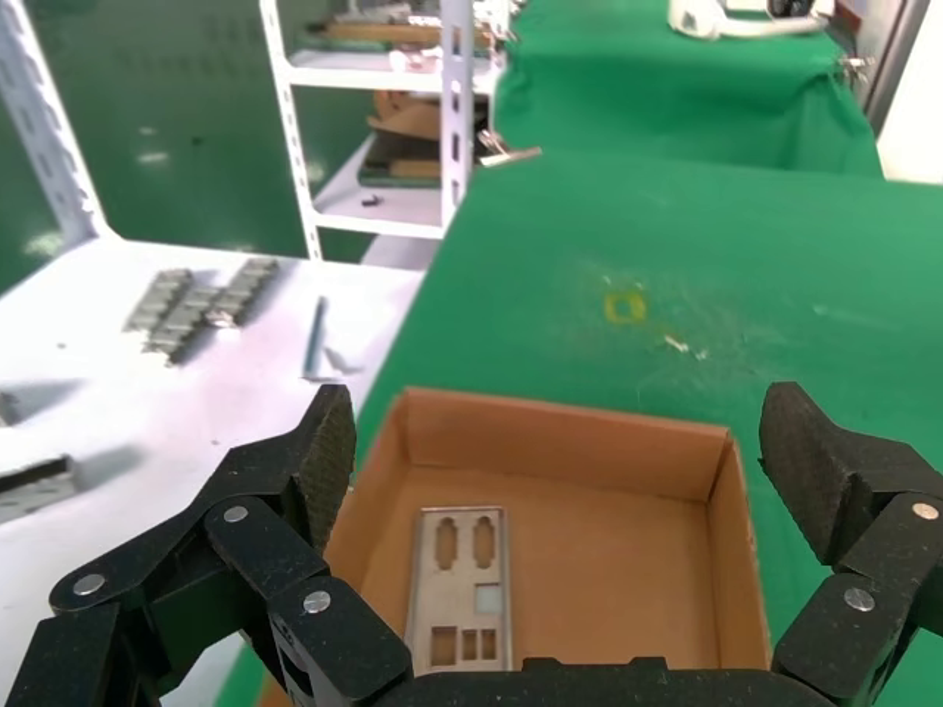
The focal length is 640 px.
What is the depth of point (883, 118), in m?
1.638
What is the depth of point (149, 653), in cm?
9.5
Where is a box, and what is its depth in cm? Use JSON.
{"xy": [616, 486], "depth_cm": 35.5}
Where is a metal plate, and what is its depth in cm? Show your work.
Location: (460, 592)
Edges: (411, 592), (508, 588)
Span in pixels = sqrt((508 - 411)^2 + (592 - 588)^2) = 97 px
True span: about 4.6 cm
Distance from the camera = focal length * true span / span in pixels = 640 * 4.6 / 97 = 30.4 cm
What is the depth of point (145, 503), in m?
0.485
